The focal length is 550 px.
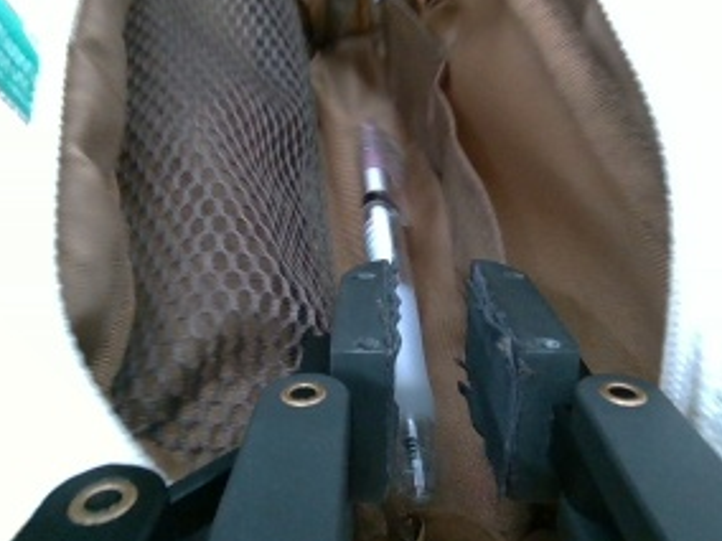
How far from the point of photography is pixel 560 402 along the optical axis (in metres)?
0.071

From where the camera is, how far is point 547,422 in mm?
72

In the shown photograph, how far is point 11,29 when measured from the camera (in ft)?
0.651

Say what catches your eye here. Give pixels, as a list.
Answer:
- brown mesh pocket [217, 199]

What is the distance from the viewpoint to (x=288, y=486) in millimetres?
54

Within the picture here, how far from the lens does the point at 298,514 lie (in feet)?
0.167

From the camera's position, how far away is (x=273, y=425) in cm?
6.3
